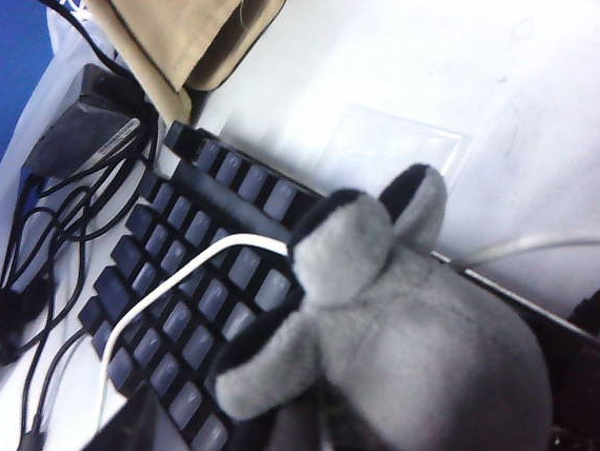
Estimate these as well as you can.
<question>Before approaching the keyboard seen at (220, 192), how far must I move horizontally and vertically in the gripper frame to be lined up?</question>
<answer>left 2.3 centimetres, down 3.2 centimetres</answer>
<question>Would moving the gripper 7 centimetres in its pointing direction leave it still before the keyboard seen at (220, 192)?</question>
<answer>yes</answer>
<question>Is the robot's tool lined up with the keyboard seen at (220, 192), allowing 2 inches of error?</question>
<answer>yes</answer>
